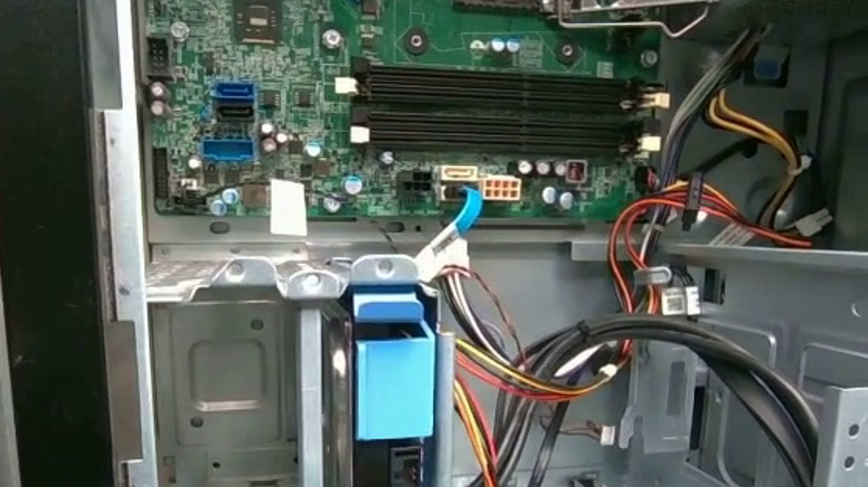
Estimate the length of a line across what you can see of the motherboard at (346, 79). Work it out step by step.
Physical size ≈ 23.8 cm
Edges: (145, 77), (654, 83)
Size in the image = √((654 - 145)² + (83 - 77)²) = 509 px
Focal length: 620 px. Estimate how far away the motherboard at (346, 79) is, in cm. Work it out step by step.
Distance = focal length × physical size / size in the image = 620 × 23.8 / 509 = 29.0 cm
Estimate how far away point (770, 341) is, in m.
0.243
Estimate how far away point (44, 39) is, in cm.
11.8
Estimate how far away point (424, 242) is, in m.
0.308
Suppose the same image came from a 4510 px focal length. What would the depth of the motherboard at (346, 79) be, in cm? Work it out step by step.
Distance = focal length × physical size / size in the image = 4510 × 23.8 / 509 = 210.9 cm
